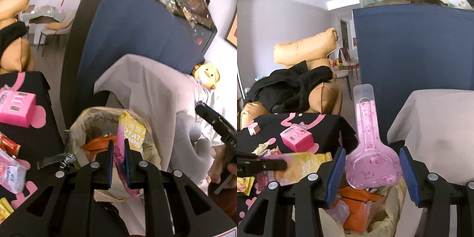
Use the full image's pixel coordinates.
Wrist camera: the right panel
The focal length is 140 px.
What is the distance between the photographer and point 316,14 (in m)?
3.21

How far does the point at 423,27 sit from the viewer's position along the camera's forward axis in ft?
0.98

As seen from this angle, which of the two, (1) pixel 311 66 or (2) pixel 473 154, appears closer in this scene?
(2) pixel 473 154

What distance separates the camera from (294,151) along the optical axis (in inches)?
16.61

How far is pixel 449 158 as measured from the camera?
0.17m

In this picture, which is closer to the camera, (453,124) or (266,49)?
(453,124)

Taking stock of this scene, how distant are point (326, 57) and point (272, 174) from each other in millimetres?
1158

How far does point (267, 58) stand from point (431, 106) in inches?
113.83

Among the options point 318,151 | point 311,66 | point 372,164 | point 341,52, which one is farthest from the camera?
point 341,52

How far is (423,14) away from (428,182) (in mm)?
417

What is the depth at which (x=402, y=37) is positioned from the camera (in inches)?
13.17

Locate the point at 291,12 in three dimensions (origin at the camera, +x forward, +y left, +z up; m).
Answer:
(2.370, 1.607, 2.467)

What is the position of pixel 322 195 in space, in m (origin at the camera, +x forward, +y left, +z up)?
(0.068, 0.020, -0.042)

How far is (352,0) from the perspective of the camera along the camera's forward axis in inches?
130.17

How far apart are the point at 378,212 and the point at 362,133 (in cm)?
22.5

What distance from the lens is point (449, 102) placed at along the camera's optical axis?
239mm

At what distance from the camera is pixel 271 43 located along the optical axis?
2.13 m
